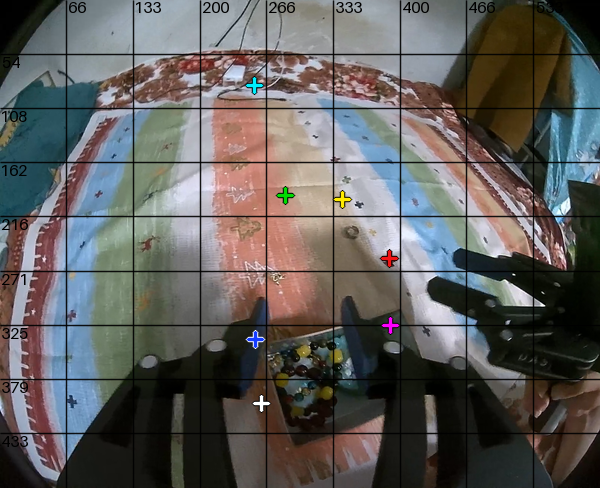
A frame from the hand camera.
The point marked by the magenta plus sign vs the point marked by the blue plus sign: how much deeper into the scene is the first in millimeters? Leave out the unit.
111
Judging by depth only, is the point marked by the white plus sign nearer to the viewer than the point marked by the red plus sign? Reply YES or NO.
YES
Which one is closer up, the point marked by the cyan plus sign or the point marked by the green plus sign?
point marked by the green plus sign
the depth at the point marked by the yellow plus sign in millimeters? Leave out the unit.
376
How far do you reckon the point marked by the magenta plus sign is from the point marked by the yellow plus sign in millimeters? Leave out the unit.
234
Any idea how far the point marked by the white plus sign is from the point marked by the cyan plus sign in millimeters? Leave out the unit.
804
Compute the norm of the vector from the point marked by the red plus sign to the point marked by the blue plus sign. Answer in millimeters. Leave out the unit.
281
